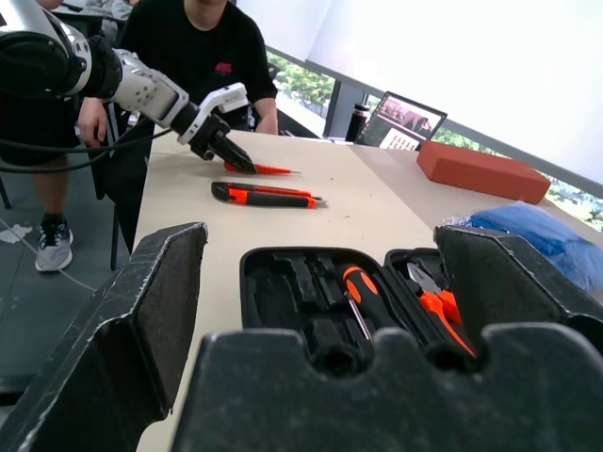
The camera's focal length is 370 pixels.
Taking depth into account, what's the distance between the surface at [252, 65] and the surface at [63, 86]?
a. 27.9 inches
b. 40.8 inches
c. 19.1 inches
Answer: a
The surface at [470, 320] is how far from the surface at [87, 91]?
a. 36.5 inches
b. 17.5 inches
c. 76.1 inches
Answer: b
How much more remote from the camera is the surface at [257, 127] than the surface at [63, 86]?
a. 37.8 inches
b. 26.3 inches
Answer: b
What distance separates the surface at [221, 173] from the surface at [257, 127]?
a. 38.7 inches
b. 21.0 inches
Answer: b
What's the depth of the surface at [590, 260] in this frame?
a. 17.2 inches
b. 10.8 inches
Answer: a
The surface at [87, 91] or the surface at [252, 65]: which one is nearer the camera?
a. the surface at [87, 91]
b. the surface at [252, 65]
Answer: a
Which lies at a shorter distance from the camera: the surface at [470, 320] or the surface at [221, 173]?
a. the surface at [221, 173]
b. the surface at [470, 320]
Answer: b
